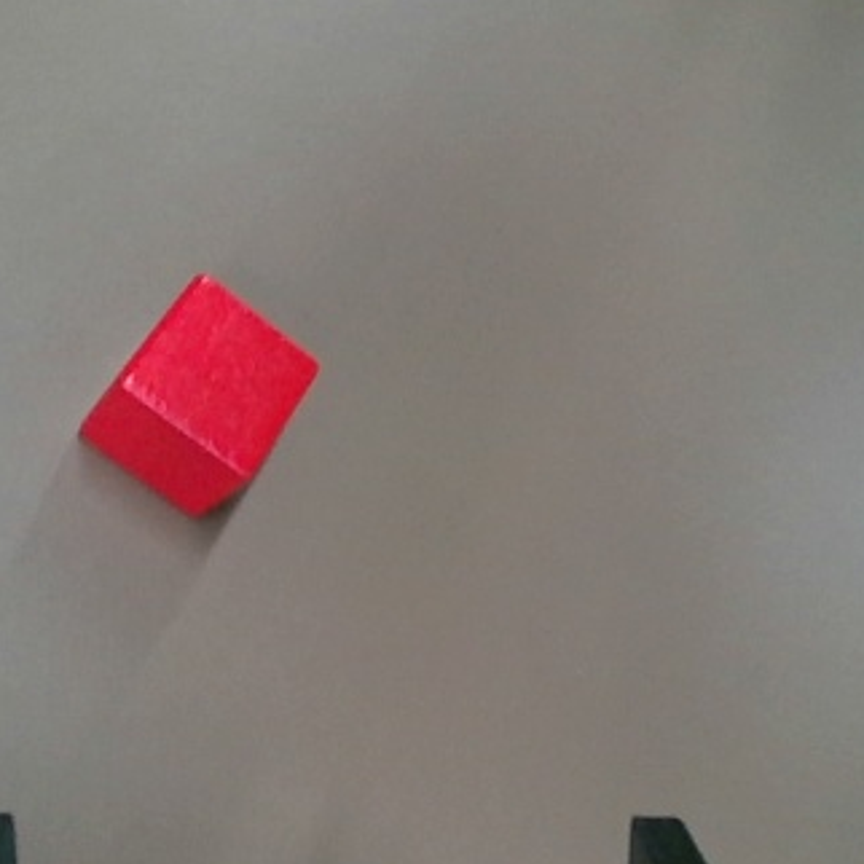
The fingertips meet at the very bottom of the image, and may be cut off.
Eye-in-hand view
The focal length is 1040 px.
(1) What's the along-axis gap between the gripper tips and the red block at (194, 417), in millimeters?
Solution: 153 mm forward.
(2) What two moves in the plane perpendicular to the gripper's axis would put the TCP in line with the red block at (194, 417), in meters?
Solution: The gripper should go 0.048 m left and 0.059 m up.
